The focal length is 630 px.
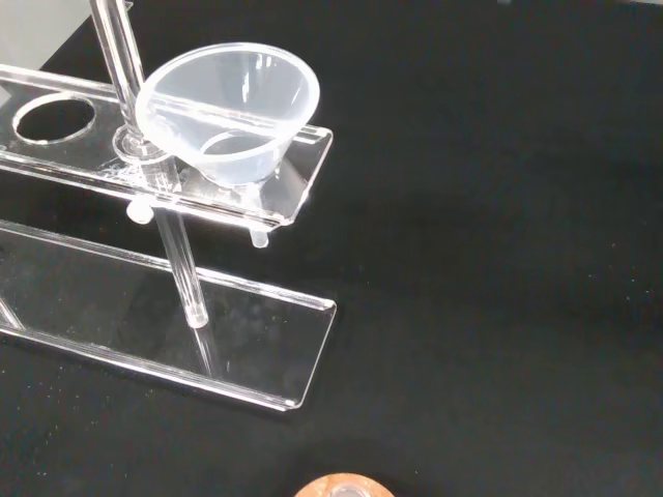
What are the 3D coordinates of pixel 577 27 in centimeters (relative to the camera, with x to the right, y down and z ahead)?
(29.4, -27.0, 77.3)

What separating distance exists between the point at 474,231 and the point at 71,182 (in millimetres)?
342

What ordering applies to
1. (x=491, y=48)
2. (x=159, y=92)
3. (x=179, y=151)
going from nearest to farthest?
(x=179, y=151) < (x=159, y=92) < (x=491, y=48)

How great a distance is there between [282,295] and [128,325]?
0.391 feet

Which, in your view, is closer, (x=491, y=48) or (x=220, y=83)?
(x=220, y=83)

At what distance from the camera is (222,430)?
43.5cm

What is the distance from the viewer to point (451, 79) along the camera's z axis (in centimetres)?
70.5

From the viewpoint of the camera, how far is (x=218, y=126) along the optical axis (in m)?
0.344

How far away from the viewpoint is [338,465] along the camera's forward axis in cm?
41.9

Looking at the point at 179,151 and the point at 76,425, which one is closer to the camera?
the point at 179,151

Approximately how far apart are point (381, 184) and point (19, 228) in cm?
32.4

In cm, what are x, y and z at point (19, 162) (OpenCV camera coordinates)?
(-16.9, -4.7, 34.2)

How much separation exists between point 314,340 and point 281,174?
0.185 meters

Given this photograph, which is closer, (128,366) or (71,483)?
(71,483)

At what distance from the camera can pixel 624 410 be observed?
447 millimetres

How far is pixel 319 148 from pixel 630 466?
29.5 cm

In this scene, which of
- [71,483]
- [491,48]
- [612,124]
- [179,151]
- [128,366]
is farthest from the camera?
[491,48]

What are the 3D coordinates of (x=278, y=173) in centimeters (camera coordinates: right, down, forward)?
(-2.9, -4.0, 33.0)

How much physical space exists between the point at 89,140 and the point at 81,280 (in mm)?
200

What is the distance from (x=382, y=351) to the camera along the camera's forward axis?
0.476 m

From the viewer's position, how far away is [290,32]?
0.764m

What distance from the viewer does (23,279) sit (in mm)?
518

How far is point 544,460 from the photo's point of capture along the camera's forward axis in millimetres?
423
